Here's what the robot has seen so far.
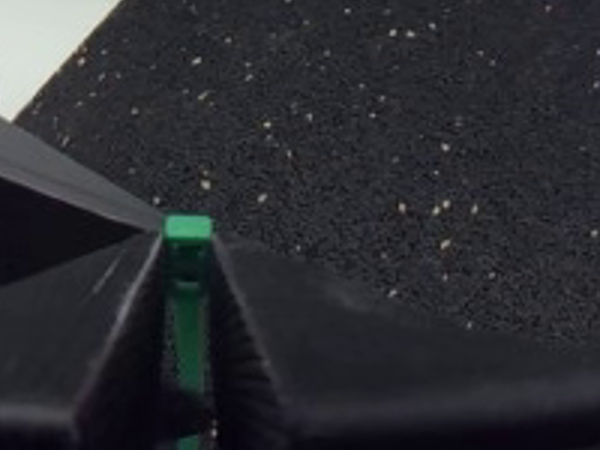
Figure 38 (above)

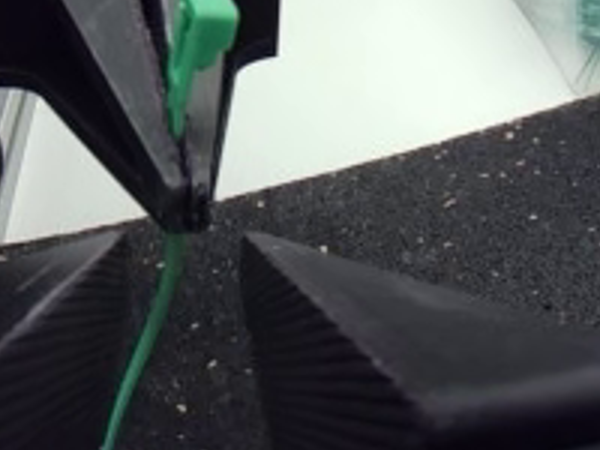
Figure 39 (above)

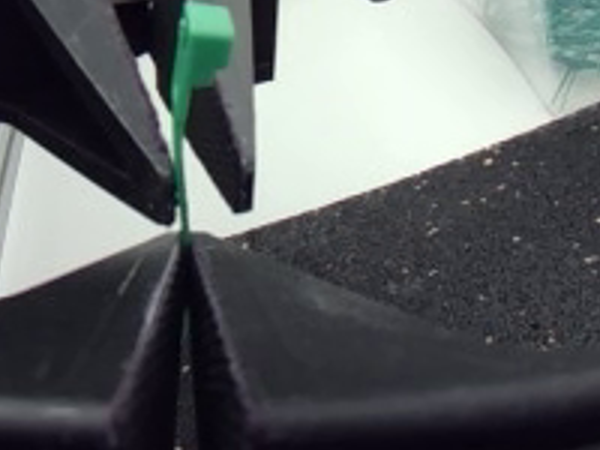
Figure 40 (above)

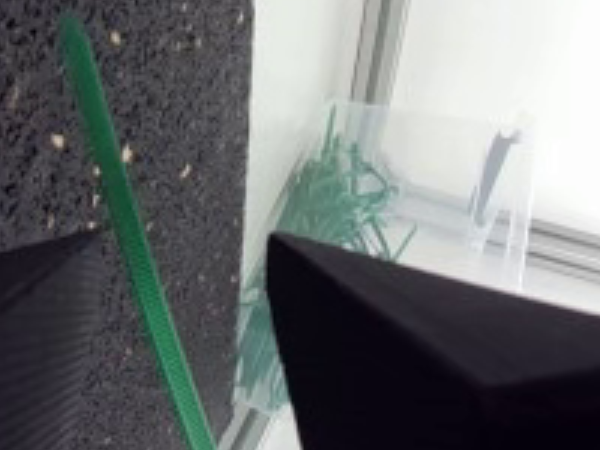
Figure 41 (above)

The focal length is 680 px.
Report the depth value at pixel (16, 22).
11.4 centimeters.
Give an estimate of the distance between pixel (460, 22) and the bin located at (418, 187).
24.1 centimeters.
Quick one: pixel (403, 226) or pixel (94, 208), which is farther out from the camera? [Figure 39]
Pixel (94, 208).
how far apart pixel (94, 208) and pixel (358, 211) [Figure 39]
19.5 centimeters.
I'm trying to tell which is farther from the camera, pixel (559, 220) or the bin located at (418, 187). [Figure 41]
Pixel (559, 220).
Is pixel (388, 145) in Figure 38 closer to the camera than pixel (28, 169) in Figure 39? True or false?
True.
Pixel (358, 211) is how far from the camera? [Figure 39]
41.5 centimeters.
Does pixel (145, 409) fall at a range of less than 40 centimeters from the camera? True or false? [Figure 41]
True.
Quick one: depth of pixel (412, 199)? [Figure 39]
41.2 centimeters.
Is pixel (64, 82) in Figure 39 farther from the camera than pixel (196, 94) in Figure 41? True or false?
False.
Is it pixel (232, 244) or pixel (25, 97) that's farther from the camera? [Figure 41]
Pixel (232, 244).
